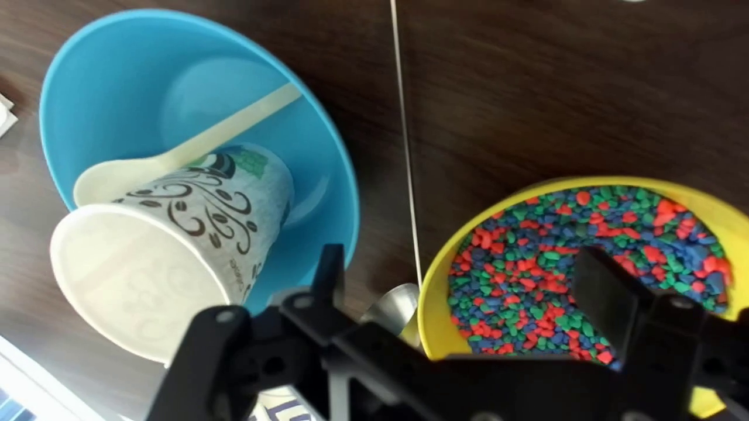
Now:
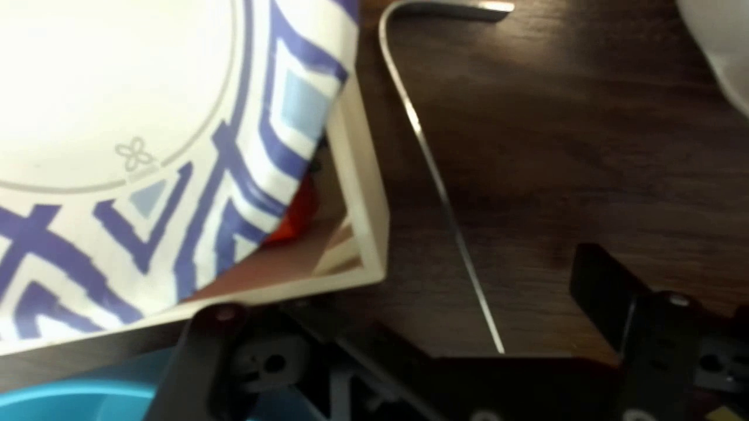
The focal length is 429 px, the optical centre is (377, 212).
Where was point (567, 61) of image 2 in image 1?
out of view
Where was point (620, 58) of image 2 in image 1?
out of view
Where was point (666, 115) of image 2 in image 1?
out of view
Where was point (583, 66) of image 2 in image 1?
out of view
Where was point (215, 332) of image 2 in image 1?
on the gripper
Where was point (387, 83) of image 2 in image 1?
out of view
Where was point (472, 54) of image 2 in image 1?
out of view
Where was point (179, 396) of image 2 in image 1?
on the gripper
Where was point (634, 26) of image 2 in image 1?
out of view
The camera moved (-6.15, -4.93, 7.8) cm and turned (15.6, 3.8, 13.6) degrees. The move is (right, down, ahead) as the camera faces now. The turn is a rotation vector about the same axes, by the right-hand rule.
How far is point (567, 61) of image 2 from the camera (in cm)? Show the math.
Same point in image 1: out of view, so can't triangulate
Depth ~ 14.8 cm
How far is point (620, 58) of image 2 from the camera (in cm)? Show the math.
Same point in image 1: out of view, so can't triangulate
Depth ~ 14.7 cm
